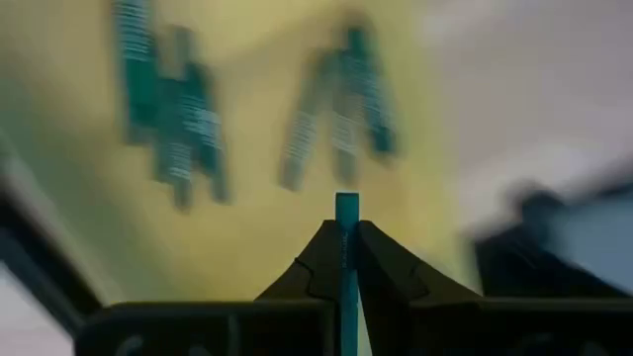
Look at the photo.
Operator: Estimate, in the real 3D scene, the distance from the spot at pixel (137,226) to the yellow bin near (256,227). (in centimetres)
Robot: 8.6
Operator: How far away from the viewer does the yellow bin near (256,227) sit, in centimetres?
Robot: 24.5
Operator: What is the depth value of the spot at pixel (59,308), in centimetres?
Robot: 24.0
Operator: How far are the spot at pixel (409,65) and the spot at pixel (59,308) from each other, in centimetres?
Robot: 31.2
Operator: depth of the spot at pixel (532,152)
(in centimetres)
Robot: 24.4
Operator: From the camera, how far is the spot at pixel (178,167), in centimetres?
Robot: 22.3
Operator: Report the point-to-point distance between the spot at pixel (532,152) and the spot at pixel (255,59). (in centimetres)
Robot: 21.6
